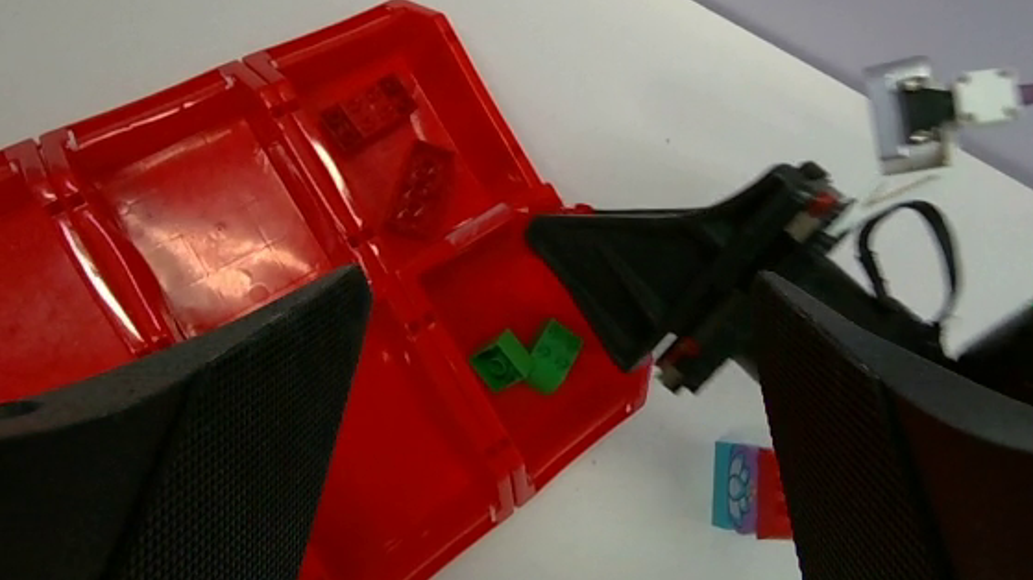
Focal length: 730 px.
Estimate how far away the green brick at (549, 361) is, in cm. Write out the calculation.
Actual span ~ 4.8 cm
Endpoints: (536, 389), (567, 328)
Apparent span = sqrt((567 - 536)**2 + (389 - 328)**2) = 68 px
Distance from the camera = focal length * actual span / apparent span = 730 * 4.8 / 68 = 51.5 cm
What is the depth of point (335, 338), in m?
0.132
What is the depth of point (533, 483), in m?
0.472
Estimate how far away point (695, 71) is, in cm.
66.0
